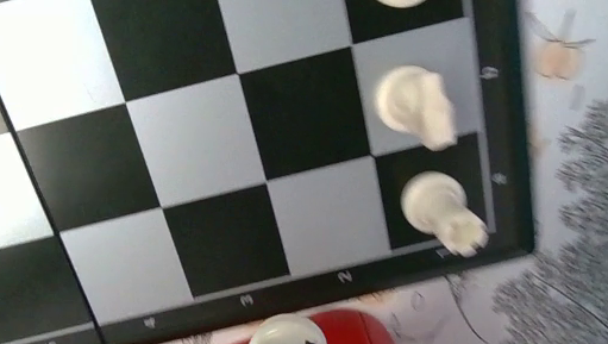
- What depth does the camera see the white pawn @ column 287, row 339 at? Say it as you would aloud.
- nine centimetres
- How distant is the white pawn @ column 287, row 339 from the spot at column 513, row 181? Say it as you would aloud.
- nine centimetres
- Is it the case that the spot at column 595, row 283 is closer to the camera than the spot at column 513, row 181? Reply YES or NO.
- NO
